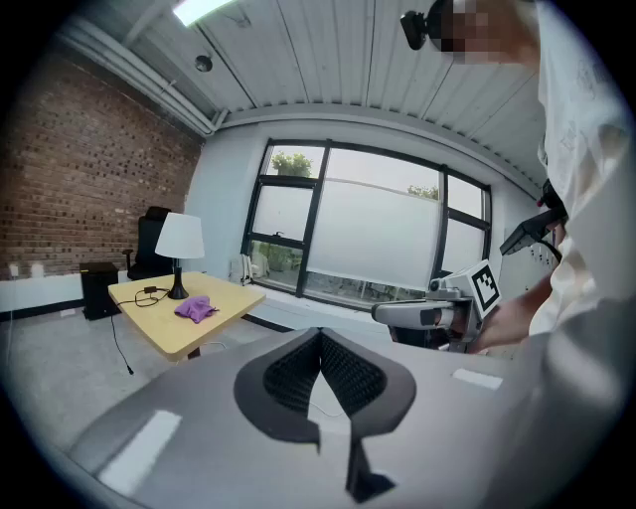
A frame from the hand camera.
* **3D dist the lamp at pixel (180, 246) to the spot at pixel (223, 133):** 2.56 meters.
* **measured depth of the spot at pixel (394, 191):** 1.73 meters.
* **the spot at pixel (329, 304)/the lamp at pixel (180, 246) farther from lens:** The spot at pixel (329, 304).
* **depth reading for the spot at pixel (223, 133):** 1.80 meters.
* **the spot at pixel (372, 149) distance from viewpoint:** 1.75 meters.
